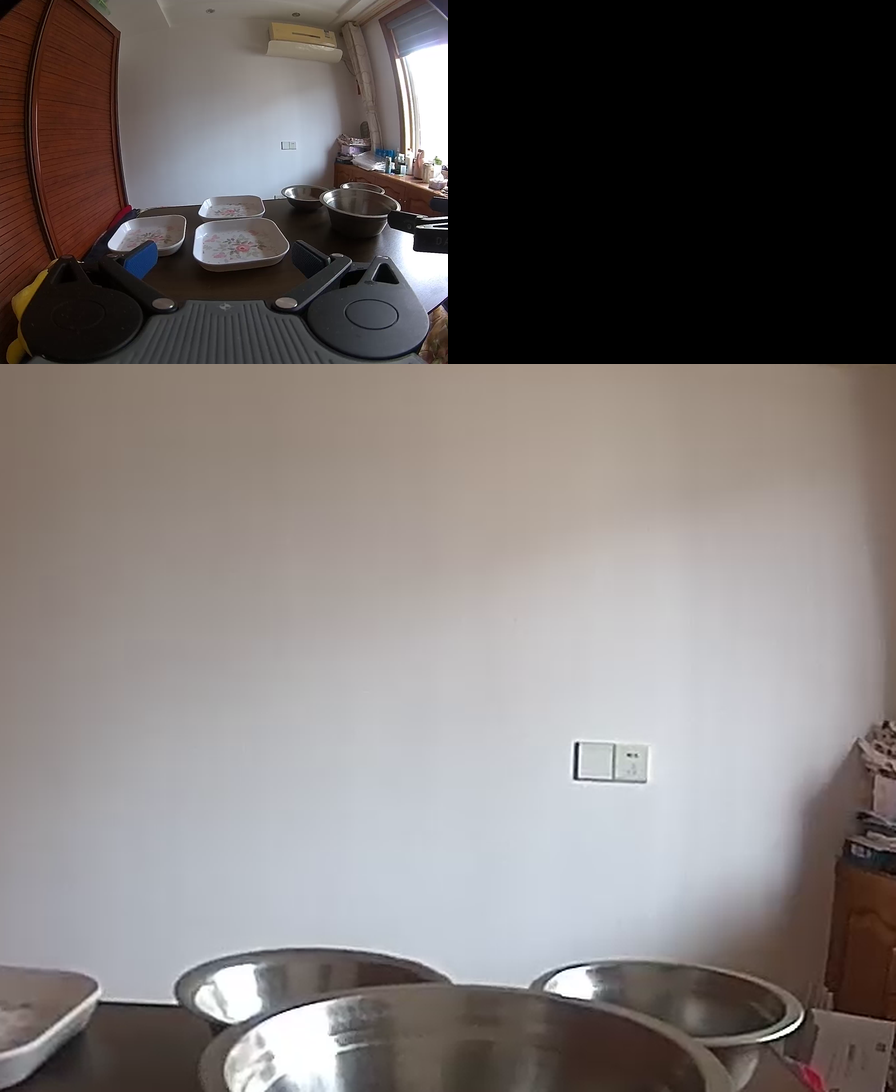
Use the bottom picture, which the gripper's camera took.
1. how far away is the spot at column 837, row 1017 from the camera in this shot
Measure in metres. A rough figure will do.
2.15 m
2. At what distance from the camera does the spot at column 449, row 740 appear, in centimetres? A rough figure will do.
245 cm
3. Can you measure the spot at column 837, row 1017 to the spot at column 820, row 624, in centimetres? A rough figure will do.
100 cm
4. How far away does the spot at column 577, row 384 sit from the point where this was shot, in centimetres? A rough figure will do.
247 cm
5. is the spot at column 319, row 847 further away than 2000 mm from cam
yes
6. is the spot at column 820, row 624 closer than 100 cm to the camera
no
